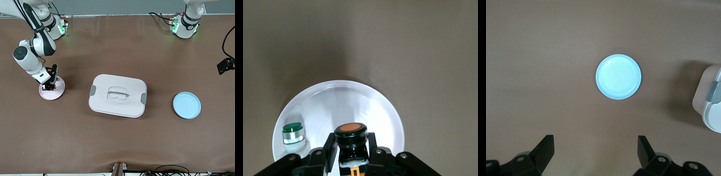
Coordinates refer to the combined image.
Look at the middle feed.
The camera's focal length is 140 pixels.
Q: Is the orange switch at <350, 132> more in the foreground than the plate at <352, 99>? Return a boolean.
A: true
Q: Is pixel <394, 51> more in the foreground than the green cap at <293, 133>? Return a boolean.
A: false
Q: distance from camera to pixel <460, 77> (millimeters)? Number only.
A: 229
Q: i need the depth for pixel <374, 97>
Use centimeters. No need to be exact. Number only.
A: 20
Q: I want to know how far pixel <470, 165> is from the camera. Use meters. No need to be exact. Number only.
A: 0.25
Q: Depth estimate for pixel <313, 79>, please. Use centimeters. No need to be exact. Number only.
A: 20
